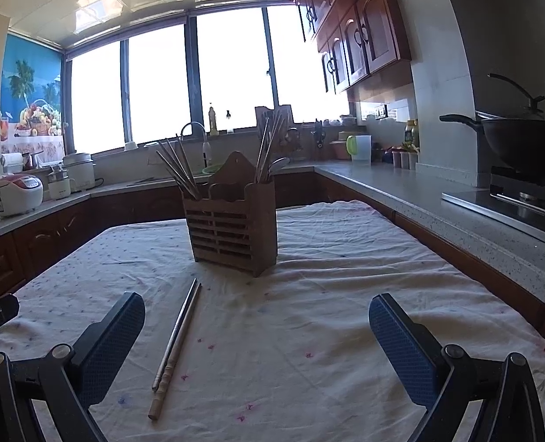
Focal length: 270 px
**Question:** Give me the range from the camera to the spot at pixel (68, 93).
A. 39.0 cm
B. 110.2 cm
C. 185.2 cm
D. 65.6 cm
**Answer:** C

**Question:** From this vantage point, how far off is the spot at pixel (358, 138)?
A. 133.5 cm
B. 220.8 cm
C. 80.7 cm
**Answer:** A

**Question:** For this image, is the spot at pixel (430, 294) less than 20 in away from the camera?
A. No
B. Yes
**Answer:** B

